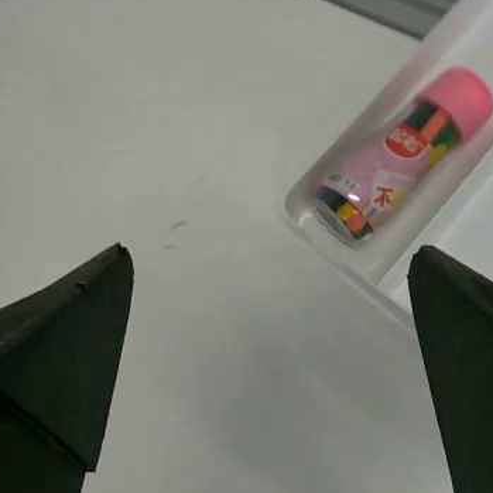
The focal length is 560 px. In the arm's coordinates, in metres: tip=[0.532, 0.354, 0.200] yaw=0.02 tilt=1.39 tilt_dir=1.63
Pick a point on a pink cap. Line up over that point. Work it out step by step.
Pink cap: pixel (458, 91)
Spot straight below the gripper: (356, 387)
Error right in the image: about 0.080 m
Error up in the image: about 0.158 m
Image right, in the arm's axes = (cos(yaw), sin(yaw)) = (cos(0.02), sin(0.02)) = (1.000, 0.020)
Image up, in the arm's axes = (-sin(yaw), cos(yaw)) = (-0.020, 1.000)
Move = error right * image right + error up * image up = 0.080 * (1.000, 0.020) + 0.158 * (-0.020, 1.000) = (0.077, 0.160) m
New position = tip + move = (0.532, 0.354) + (0.077, 0.160) = (0.609, 0.514) m
Length of the move = sqrt(0.077^2 + 0.160^2) = 0.178 m
Lined up already (within 0.02 m)? 0.178 >= 0.02, so no
